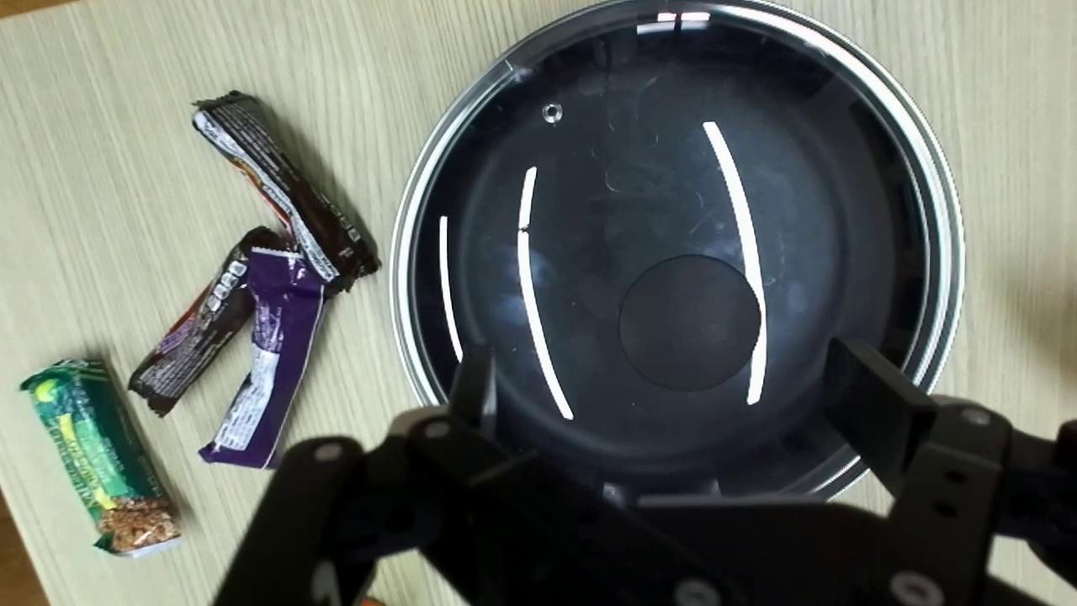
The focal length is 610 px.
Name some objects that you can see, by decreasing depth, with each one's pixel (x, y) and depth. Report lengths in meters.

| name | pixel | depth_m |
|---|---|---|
| green granola bar | [80, 407] | 0.378 |
| glass pot lid | [658, 231] | 0.356 |
| purple candy bar | [289, 298] | 0.353 |
| brown candy bar | [218, 313] | 0.352 |
| brown candy bar | [235, 122] | 0.329 |

